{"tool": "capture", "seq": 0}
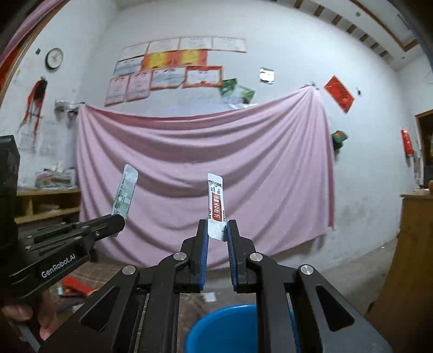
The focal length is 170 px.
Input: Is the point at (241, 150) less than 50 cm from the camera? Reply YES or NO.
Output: NO.
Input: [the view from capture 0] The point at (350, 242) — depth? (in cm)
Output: 105.5
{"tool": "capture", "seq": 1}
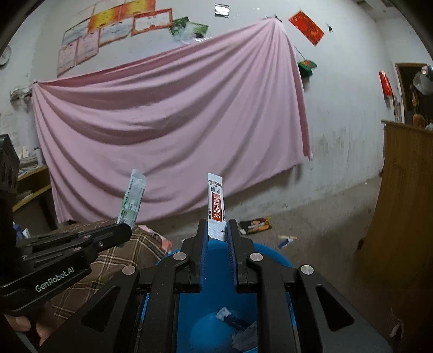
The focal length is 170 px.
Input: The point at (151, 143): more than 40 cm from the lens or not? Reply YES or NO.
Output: YES.
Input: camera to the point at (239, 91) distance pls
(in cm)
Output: 88.8
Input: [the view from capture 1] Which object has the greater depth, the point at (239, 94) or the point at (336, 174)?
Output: point at (336, 174)
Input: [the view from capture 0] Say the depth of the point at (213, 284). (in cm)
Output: 102.4
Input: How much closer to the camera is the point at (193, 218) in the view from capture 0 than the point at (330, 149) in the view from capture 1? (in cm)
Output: 18.3
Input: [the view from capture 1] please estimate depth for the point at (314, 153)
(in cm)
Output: 113.5
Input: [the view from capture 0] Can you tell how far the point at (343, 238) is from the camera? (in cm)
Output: 105.5
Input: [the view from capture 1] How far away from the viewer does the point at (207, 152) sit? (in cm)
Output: 93.9
